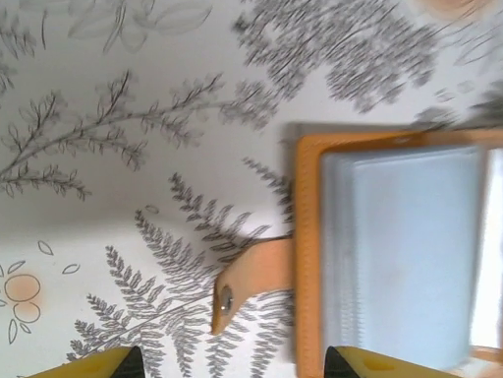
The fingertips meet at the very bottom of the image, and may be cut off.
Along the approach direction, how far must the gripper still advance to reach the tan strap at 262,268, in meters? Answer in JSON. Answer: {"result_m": 0.066}
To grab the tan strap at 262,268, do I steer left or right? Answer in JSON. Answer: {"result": "right"}
